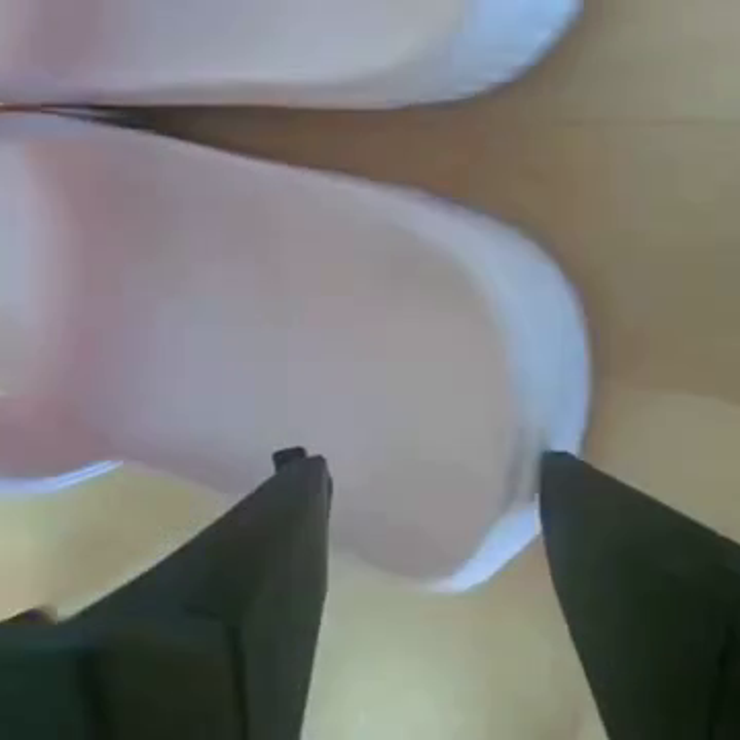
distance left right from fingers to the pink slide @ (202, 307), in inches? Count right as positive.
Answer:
-2.2
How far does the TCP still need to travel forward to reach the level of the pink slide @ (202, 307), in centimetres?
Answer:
6.4
